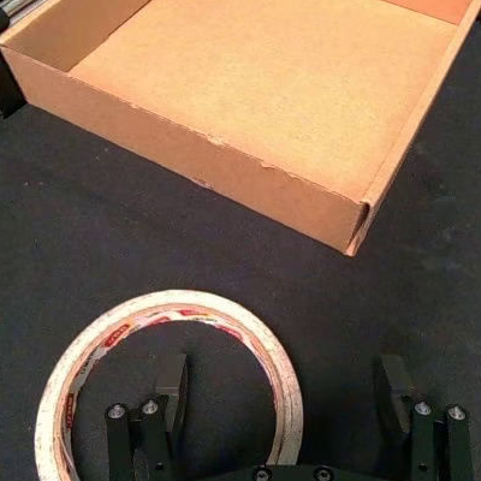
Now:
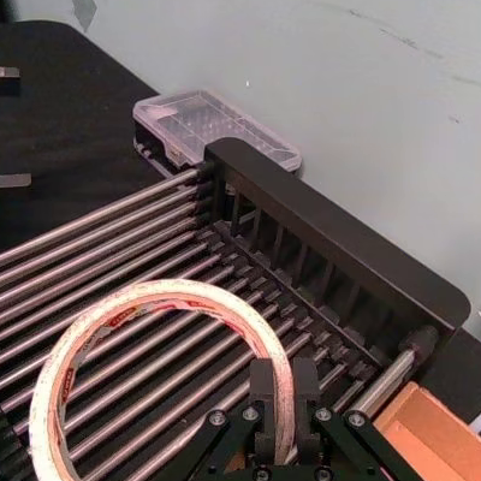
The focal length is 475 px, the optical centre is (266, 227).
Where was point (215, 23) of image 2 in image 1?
out of view
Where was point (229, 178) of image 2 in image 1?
out of view
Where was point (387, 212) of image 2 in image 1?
out of view
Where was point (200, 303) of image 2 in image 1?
moved
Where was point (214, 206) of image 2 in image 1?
out of view
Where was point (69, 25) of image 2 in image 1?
out of view
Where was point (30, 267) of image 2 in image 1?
out of view
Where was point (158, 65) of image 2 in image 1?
out of view
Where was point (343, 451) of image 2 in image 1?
on the gripper
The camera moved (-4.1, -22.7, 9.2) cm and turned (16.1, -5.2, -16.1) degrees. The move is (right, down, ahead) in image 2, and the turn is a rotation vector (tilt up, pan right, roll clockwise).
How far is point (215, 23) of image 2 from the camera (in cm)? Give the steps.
Match in image 1: out of view, so can't triangulate
Depth by eye: about 46.5 cm
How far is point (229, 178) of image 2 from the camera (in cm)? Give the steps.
Match in image 1: out of view, so can't triangulate
Depth by eye: about 34.9 cm
